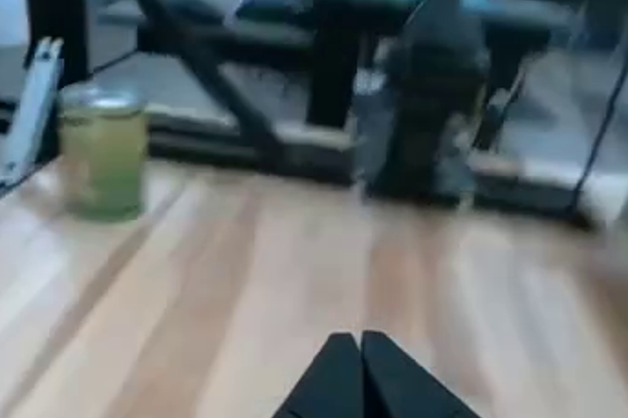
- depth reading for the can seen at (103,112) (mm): 453
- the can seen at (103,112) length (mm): 104
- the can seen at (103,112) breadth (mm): 67
